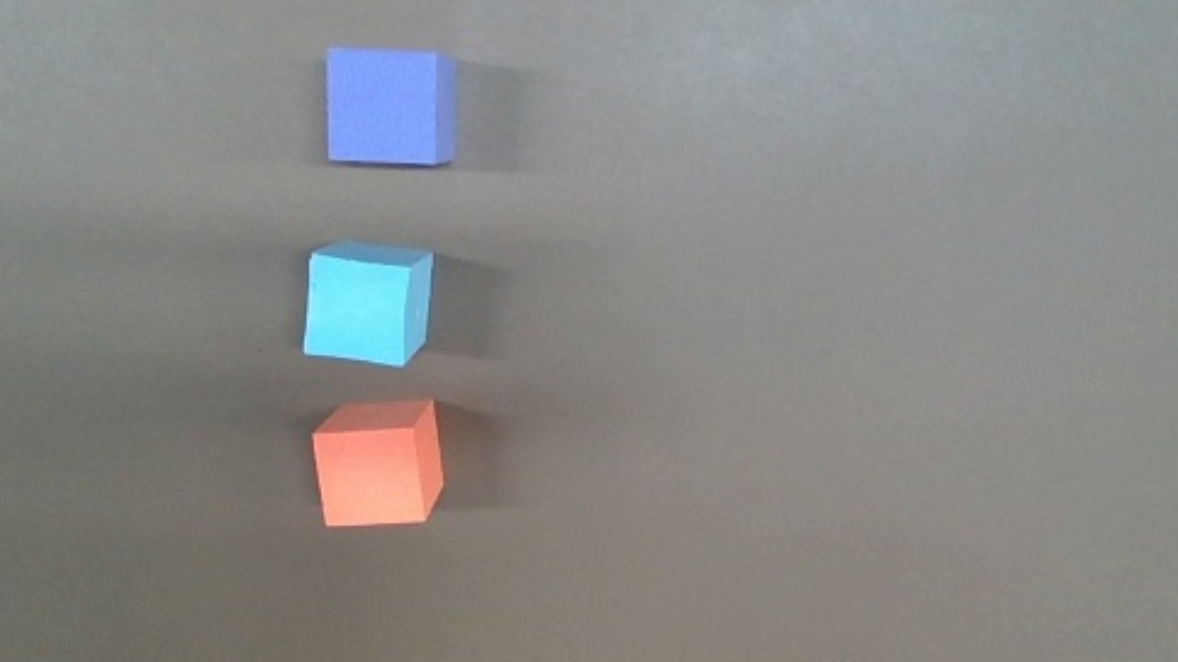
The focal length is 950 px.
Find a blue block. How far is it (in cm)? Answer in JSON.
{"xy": [388, 98], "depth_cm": 50.7}
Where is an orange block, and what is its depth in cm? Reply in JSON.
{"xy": [378, 451], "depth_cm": 55.9}
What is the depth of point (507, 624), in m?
0.646
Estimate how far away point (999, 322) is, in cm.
58.4
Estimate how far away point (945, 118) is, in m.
0.556
